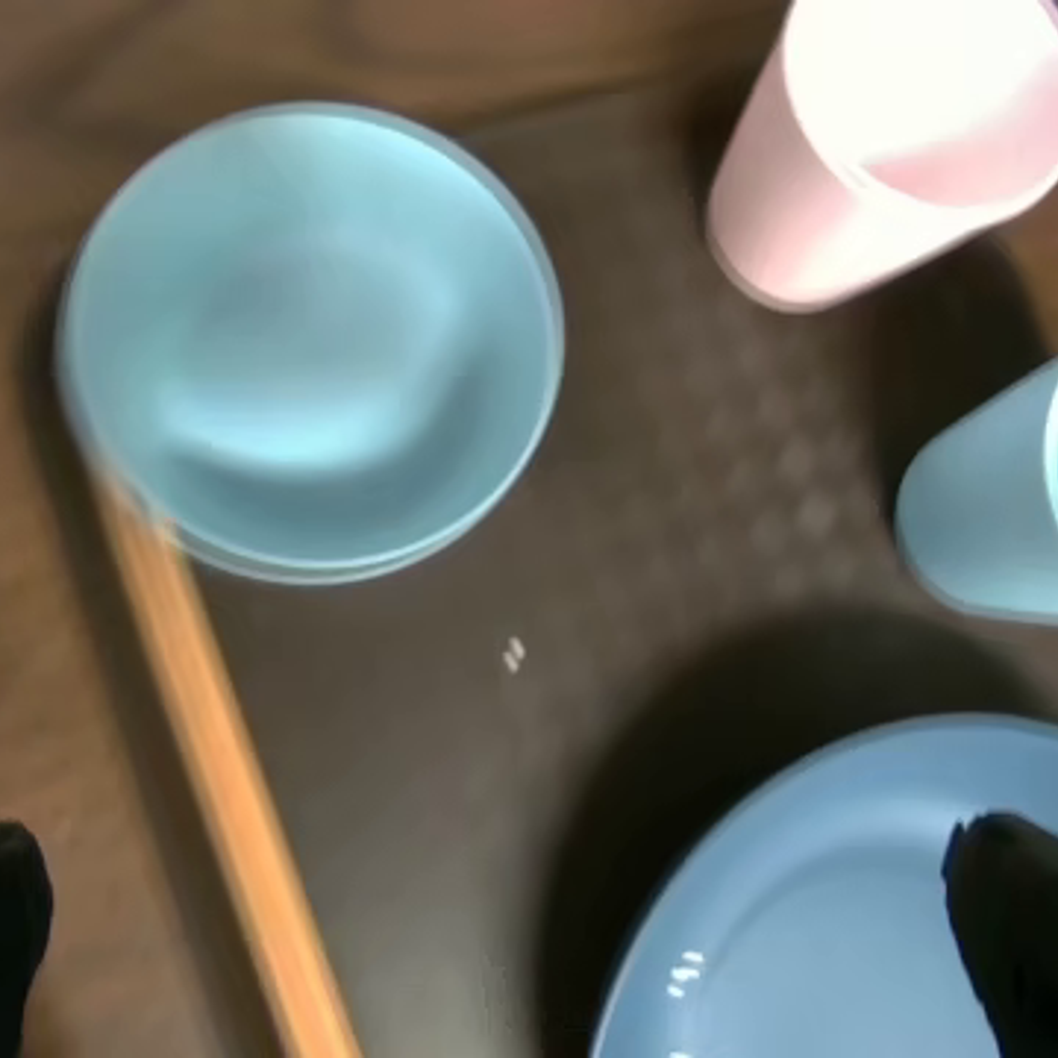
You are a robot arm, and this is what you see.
Q: Checking: how far is the small light-blue bowl at [312, 333] from the pink cup at [909, 133]? Answer in a sentence.
A: That's roughly 183 millimetres.
Q: How wide is the small light-blue bowl, so I know how far to open the claw? Tell me briefly.
A: About 121 millimetres, judging by the image.
Q: From this vantage point, how far off is the large blue dish at [792, 959]? Tell me briefly.
A: Looks like 272 millimetres.
